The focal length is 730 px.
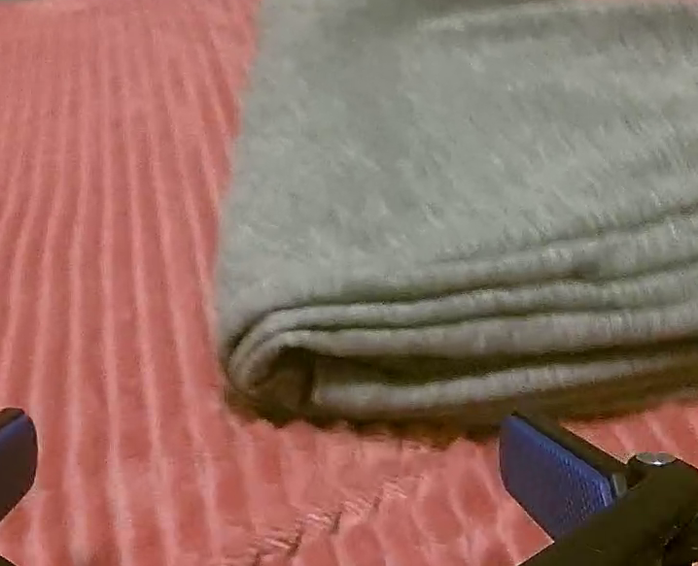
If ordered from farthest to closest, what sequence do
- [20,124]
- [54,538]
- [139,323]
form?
1. [20,124]
2. [139,323]
3. [54,538]

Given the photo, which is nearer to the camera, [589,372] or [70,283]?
[589,372]

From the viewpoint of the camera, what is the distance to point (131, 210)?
0.28 metres

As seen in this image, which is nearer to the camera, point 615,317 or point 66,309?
point 615,317

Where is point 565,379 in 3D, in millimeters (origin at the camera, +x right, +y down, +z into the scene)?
(59, 26, 192)

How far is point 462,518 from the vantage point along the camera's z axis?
0.18 meters

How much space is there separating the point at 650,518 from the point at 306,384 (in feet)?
0.41

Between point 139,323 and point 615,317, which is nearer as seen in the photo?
point 615,317

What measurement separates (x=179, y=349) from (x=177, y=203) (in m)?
0.08

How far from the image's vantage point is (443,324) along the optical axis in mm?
186

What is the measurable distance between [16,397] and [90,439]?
0.101 ft

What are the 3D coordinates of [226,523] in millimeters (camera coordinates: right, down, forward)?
(-29, 59, 171)

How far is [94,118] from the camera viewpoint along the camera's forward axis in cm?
33.7

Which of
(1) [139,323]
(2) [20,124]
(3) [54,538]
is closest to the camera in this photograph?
(3) [54,538]

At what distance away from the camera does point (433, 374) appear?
0.19 meters

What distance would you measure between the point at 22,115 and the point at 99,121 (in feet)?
0.16

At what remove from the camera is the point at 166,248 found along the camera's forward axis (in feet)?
0.84

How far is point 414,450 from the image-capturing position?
0.631 feet

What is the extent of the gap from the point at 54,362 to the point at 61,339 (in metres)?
0.01

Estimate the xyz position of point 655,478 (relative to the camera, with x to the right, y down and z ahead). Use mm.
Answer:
(43, 27, 93)

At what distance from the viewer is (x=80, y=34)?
17.25 inches

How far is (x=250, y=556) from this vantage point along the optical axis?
164 millimetres

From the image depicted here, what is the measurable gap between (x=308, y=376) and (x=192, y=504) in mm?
46
